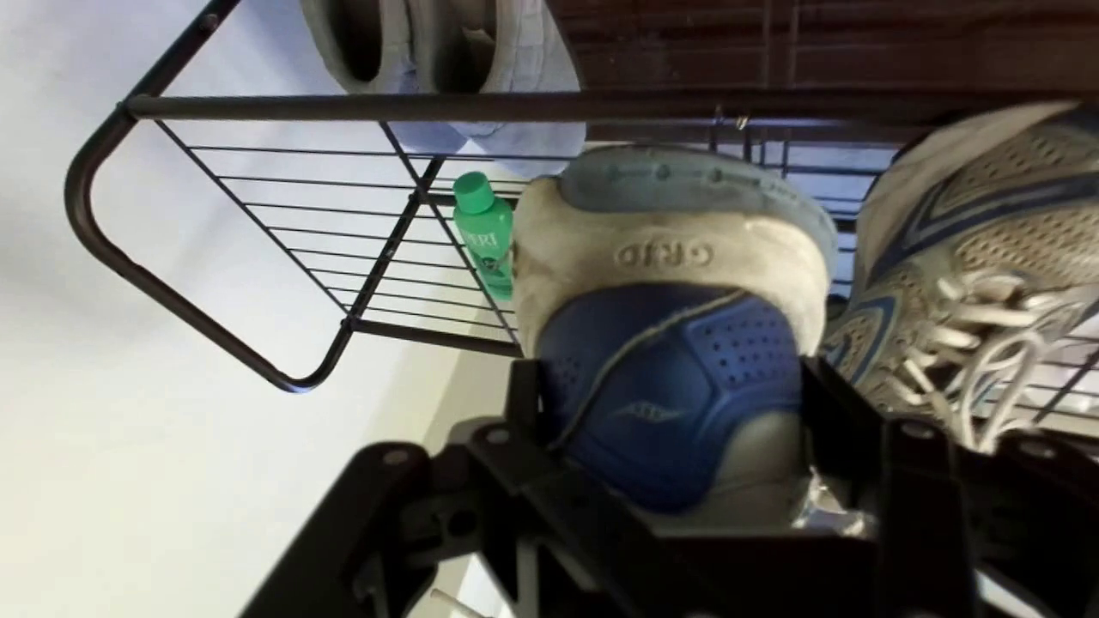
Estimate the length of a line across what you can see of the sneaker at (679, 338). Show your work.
Real size ≈ 6.8 cm
Edges: (517, 315), (799, 356)
Size in pixels = √((799 - 517)² + (356 - 315)²) = 285 px
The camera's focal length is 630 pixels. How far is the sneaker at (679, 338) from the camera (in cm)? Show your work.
Distance from the camera = focal length × real size / size in pixels = 630 × 6.8 / 285 = 15.0 cm
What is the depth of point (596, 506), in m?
0.092
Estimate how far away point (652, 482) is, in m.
0.128
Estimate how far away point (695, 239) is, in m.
0.142
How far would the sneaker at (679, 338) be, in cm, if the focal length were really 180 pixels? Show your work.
Distance from the camera = focal length × real size / size in pixels = 180 × 6.8 / 285 = 4.3 cm
